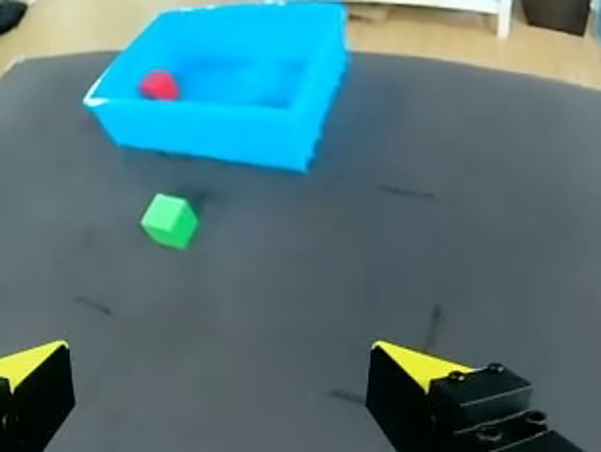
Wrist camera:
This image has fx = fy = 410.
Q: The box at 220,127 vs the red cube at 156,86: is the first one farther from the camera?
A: nope
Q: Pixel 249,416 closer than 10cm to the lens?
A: nope
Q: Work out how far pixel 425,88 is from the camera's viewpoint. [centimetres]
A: About 38.2cm.
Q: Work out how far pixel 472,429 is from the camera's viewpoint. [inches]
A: It's about 2.8in away.
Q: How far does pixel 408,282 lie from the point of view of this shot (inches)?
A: 11.1in from the camera.
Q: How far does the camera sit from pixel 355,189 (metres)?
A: Its depth is about 0.332m.
